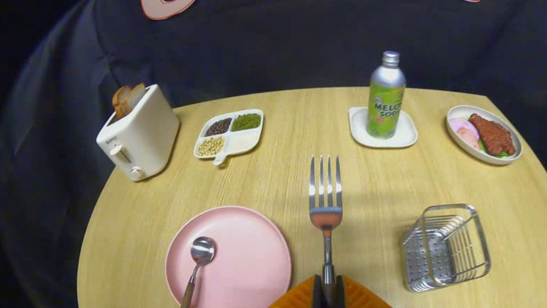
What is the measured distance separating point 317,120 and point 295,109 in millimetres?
81

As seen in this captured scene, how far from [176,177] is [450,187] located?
1.815ft

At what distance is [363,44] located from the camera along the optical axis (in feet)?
1.850

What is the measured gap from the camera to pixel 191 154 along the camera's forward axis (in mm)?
541

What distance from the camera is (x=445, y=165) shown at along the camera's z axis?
1.134ft

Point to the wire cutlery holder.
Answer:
(447, 247)

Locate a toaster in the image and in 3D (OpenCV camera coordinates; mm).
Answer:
[139, 132], at (-290, -63, 432)

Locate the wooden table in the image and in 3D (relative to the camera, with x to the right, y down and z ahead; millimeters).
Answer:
(366, 182), at (157, 55, 367)

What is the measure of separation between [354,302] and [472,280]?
271 millimetres

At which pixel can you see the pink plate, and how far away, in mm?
[242,260], 309 mm

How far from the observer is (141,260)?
349 millimetres

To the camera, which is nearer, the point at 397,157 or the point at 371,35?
the point at 397,157

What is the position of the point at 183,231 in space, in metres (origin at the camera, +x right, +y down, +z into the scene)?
(-0.155, 0.137, 0.343)

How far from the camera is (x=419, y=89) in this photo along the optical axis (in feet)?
1.805

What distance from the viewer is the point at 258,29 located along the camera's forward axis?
0.596 meters

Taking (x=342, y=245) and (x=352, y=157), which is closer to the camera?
(x=342, y=245)

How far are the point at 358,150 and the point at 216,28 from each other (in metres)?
0.603

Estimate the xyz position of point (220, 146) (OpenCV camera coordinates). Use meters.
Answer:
(-0.121, -0.022, 0.521)

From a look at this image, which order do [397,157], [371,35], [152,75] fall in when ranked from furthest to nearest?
[152,75] → [371,35] → [397,157]

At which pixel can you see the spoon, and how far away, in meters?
(194, 278), 0.283 meters

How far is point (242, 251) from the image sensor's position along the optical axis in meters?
0.319

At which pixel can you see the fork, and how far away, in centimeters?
(326, 218), 15.3 centimeters

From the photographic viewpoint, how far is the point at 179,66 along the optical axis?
0.759 meters
